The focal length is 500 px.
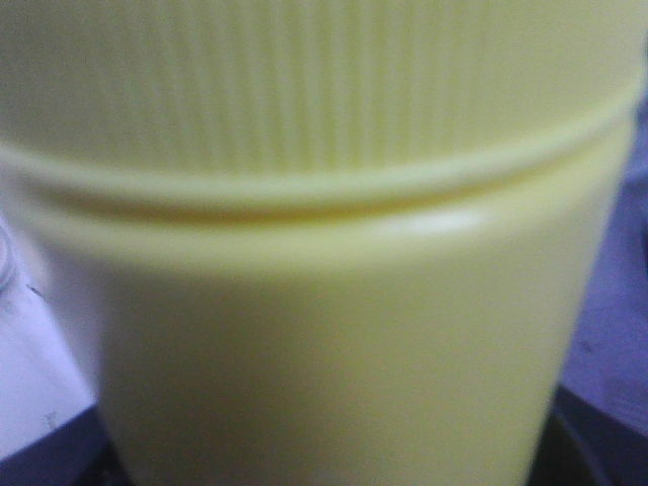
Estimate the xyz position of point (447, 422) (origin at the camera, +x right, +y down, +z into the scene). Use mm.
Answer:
(17, 26, 67)

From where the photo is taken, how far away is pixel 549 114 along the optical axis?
64 mm

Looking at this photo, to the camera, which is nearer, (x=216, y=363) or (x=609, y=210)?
(x=216, y=363)

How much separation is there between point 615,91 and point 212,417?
71 mm

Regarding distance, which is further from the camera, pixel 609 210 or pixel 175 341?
pixel 609 210

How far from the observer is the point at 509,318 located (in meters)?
0.067

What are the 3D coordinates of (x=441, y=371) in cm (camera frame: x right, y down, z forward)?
(1.6, 1.8, 6.4)

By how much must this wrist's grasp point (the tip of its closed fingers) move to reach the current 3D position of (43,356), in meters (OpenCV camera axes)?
(-0.150, 0.035, 0.150)

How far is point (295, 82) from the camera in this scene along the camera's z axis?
0.180ft

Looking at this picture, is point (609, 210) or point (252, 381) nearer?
point (252, 381)

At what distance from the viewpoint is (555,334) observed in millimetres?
74

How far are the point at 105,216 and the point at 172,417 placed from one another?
0.027 m

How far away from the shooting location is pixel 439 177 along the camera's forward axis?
6.2 cm

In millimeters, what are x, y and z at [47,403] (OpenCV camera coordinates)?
(-142, 89, 261)

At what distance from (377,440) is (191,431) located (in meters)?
0.024

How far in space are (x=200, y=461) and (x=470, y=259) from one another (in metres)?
0.043

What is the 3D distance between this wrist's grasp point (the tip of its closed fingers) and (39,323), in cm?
21.9

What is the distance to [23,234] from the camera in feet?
0.215

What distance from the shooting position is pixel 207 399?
6.3 centimetres

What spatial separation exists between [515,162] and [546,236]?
0.011 metres

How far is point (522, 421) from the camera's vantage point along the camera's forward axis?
0.071 meters

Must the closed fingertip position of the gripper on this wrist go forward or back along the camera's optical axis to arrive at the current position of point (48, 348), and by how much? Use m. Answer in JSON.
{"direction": "forward", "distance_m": 0.153}

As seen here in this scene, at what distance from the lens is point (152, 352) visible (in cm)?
6.2

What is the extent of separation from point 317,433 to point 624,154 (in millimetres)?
68

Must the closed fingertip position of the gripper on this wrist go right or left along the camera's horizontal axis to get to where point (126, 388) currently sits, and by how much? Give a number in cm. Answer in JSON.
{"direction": "left", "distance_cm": 2.9}
